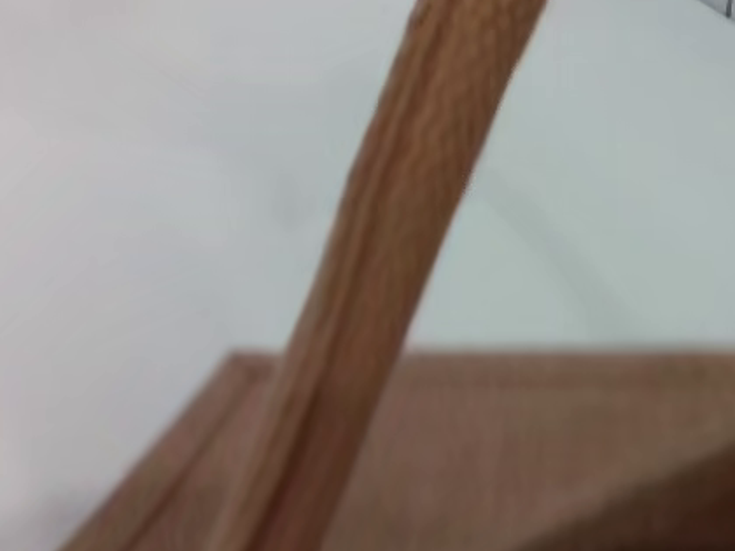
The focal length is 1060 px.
Prompt: For this image, determine the depth of point (275, 60). Measure in cm.
Response: 55.2 cm

Prompt: For this image, determine the depth of point (564, 202). Measure in cm.
Response: 44.6 cm

Prompt: For this image, determine the depth of point (461, 336). Measure in cm.
Response: 40.4 cm

Prompt: For this image, determine the depth of point (531, 203). Measure in cm.
Response: 44.9 cm

Prompt: For this image, determine the depth of point (639, 163). Measure in cm.
Response: 45.7 cm

Prompt: For this image, determine the depth of point (461, 306). Measure in cm.
Response: 41.3 cm

